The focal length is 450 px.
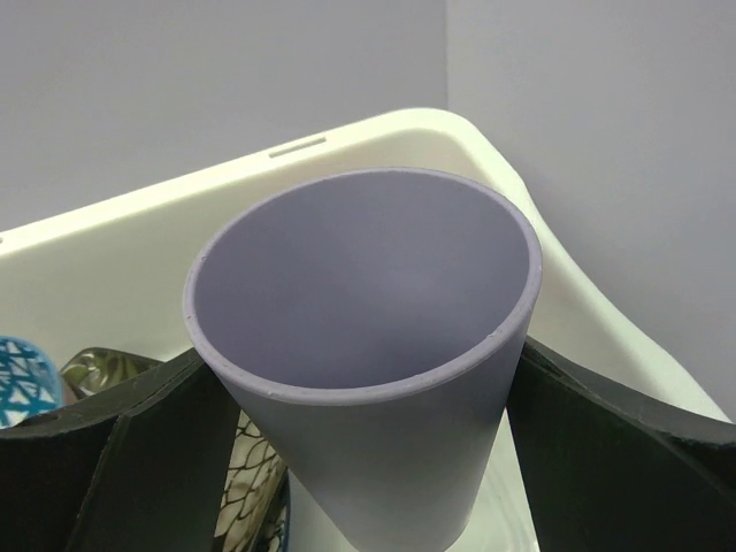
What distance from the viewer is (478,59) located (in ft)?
1.12

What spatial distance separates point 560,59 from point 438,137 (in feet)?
0.28

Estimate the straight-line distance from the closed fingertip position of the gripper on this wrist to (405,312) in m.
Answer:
0.02

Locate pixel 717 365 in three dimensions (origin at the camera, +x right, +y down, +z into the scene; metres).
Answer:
(0.191, 0.046, 0.251)

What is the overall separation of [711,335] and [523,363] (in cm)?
19.2

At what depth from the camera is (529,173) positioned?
341 mm

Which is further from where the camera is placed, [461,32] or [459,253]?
[461,32]

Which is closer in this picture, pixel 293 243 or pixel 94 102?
pixel 293 243

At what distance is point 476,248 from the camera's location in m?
0.13

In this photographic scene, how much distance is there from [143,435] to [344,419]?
0.121 ft

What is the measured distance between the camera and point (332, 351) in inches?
6.50

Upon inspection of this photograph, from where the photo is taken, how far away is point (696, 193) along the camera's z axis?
0.22m

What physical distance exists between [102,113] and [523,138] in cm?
28.9

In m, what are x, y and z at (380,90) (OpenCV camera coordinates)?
(0.002, -0.158, 0.369)

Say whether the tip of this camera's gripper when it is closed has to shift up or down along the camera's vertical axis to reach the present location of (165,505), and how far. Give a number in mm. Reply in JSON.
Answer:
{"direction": "down", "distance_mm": 27}

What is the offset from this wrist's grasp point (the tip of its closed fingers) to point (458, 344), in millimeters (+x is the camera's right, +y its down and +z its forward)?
(30, 4, 9)

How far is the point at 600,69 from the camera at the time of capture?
0.25 meters

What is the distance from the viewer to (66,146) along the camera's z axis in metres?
0.29

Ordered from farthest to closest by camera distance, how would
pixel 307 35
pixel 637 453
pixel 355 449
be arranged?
pixel 307 35
pixel 355 449
pixel 637 453

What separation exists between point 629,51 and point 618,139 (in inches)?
1.83

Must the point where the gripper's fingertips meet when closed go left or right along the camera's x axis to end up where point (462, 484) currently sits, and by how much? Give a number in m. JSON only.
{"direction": "right", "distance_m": 0.026}

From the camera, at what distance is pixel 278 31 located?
30.6 cm

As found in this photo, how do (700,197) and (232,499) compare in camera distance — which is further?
(232,499)

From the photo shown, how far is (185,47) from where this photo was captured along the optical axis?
28.8 cm

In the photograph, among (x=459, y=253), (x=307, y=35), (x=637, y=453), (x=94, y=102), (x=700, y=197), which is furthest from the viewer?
(x=307, y=35)

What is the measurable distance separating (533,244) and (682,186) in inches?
7.03

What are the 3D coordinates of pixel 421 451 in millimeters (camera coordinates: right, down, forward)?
(9, 35, 95)
